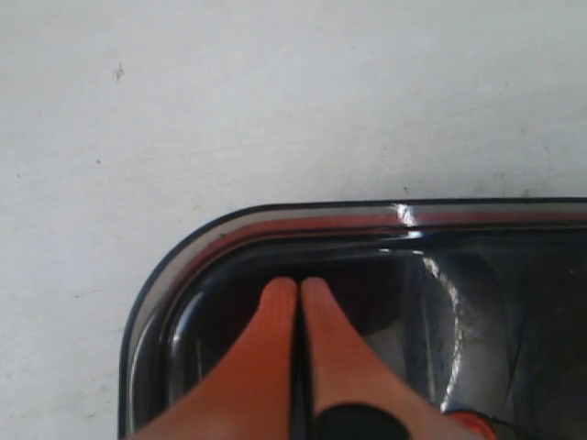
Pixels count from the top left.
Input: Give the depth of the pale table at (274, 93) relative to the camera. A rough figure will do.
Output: 17 centimeters
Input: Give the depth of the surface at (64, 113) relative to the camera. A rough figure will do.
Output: 16 centimeters
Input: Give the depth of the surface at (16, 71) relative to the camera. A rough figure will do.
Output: 15 centimeters
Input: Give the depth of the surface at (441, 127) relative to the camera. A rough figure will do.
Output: 18 centimeters
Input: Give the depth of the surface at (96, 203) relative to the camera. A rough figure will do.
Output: 16 centimeters
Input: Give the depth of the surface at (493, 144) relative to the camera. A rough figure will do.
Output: 19 centimeters
